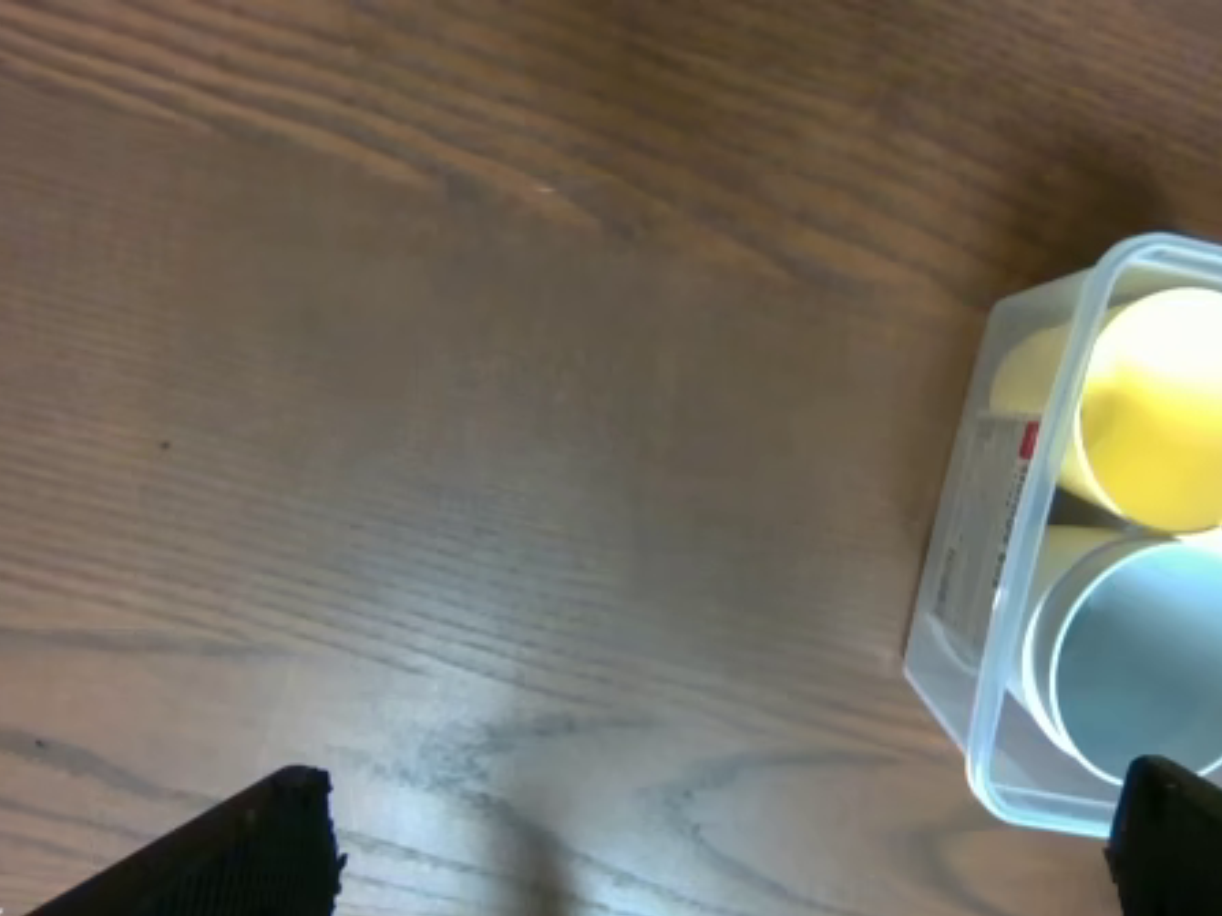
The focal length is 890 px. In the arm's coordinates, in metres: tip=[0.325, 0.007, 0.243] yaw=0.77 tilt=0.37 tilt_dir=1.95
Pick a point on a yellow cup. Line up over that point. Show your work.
Yellow cup: at (1182, 425)
Spot straight below the gripper: (605, 505)
Gap right in the picture ≈ 0.200 m
Gap up in the picture ≈ 0.034 m
Picture right, in the arm's axes = (cos(yaw), sin(yaw)) = (cos(0.77), sin(0.77)) = (0.718, 0.696)
Picture up, in the arm's axes = (-sin(yaw), cos(yaw)) = (-0.696, 0.718)
Move = gap right · picture right + gap up · picture up = 0.200 · (0.718, 0.696) + 0.034 · (-0.696, 0.718) = (0.120, 0.164) m
Goal = tip + move = (0.325, 0.007) + (0.120, 0.164) = (0.445, 0.171) m
Distance to move = √(0.120² + 0.164²) = 0.203 m
Lined up already (within 0.02 m)? 0.203 ≥ 0.02, so no
